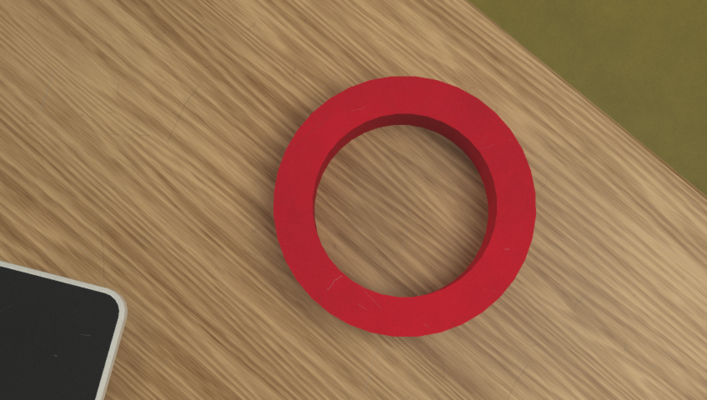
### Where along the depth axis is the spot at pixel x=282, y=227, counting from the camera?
It's roughly 37.3 centimeters from the lens.

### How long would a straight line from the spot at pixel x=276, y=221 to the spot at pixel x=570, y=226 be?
~12.9 centimeters

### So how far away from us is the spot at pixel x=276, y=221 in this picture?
It's roughly 37.3 centimeters from the lens.

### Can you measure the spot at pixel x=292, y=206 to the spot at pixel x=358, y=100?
I'd say 5.2 centimeters.

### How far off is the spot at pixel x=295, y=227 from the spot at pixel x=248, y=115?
They're about 6.1 centimeters apart.

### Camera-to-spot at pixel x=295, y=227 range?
About 37.3 centimeters.

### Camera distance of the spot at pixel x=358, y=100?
37.9 centimeters.

